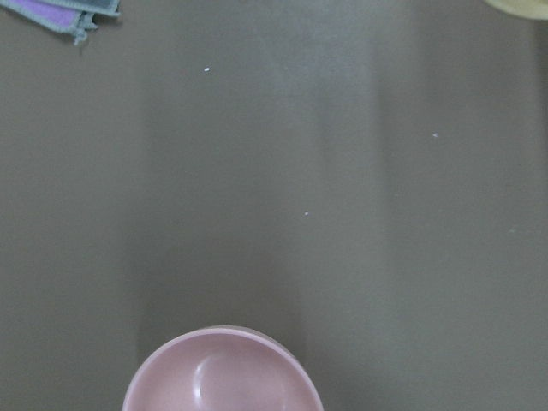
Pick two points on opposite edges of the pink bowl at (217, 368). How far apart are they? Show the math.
Physical span ≈ 11.3 cm
Edges: (139, 368), (302, 368)
Apparent span = 302 − 139 = 163 px
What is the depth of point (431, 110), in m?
0.299
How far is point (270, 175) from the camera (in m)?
0.308
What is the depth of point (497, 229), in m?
0.298
